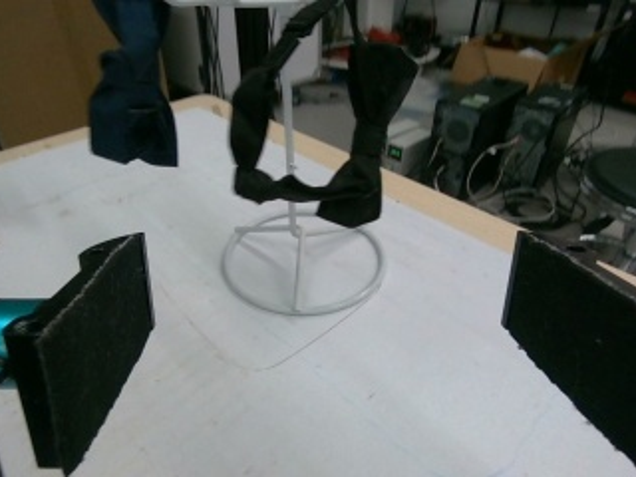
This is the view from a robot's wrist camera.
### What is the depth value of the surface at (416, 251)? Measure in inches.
15.1 inches

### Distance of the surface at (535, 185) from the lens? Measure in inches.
66.1 inches

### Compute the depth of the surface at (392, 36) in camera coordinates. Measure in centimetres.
270.0 centimetres

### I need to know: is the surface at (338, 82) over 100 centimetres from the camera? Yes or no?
yes

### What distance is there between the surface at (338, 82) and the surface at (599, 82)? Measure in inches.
57.2 inches

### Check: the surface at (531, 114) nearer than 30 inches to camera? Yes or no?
no

